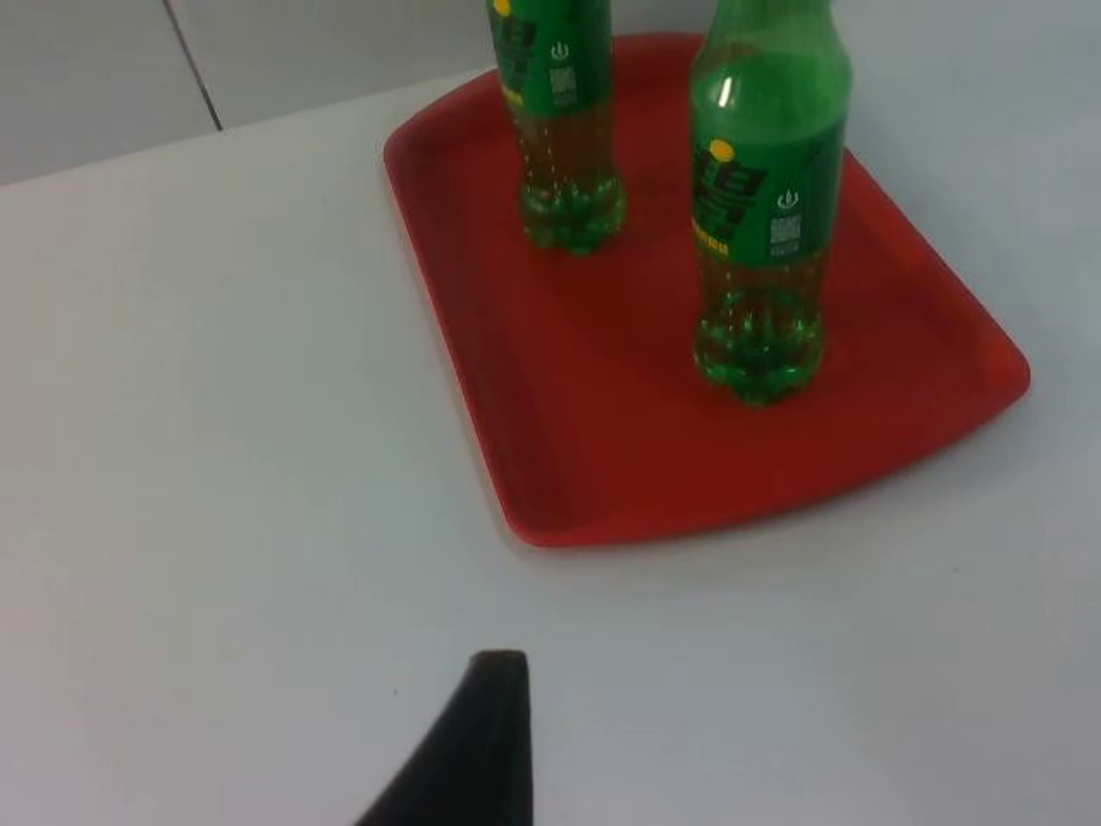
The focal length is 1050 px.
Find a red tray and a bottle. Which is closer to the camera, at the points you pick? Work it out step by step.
Red tray: pixel (609, 446), depth ≈ 50.7 cm
Bottle: pixel (769, 69), depth ≈ 38.2 cm
Compare the depths: 38.2 < 50.7
Closer: bottle
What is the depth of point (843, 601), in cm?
44.6
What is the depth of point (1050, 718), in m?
0.406
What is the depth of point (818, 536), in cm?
46.7
